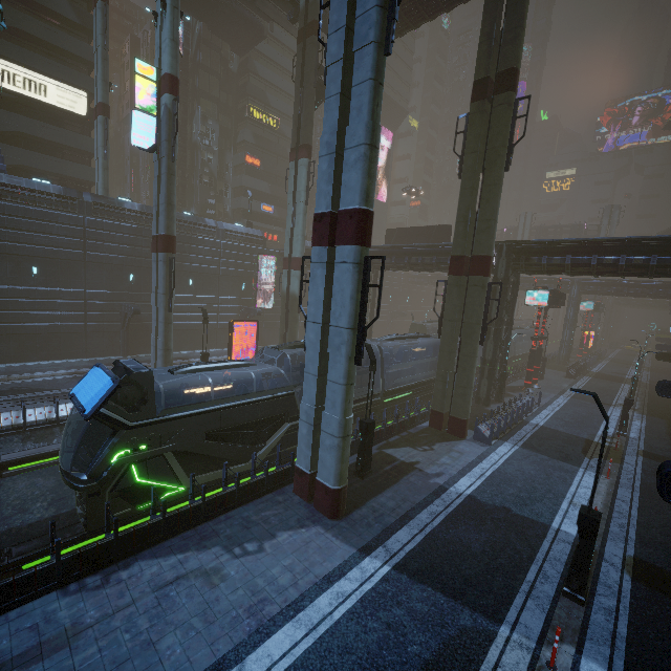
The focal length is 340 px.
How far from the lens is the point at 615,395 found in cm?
3228

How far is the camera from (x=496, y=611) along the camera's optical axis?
28.1 feet

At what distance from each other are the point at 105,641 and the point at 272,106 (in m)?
57.6

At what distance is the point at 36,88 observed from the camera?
106ft

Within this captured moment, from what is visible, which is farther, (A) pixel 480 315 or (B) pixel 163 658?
(A) pixel 480 315

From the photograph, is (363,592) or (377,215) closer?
(363,592)

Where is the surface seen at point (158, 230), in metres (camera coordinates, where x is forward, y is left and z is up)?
(20.92, 11.02, 6.57)

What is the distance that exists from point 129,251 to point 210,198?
739 inches

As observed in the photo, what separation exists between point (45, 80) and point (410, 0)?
34.4m

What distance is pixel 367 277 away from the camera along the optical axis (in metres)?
10.2

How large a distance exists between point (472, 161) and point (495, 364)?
14073 mm

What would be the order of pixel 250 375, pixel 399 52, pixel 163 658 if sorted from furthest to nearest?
pixel 399 52 → pixel 250 375 → pixel 163 658

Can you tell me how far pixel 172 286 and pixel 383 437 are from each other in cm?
1577

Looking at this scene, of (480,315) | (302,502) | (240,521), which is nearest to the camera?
(240,521)

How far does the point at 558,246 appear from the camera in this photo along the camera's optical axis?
21.6 metres

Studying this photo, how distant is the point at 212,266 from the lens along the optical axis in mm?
36000

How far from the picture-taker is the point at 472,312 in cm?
1819

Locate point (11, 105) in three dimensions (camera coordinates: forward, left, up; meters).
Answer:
(32.47, 31.40, 22.27)

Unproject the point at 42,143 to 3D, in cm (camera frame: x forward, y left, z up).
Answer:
(3434, 3000, 1969)

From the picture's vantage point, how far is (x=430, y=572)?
959 centimetres

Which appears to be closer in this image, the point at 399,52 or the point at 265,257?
the point at 265,257

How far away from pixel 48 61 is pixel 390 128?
57.1m

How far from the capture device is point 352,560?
9.80 metres
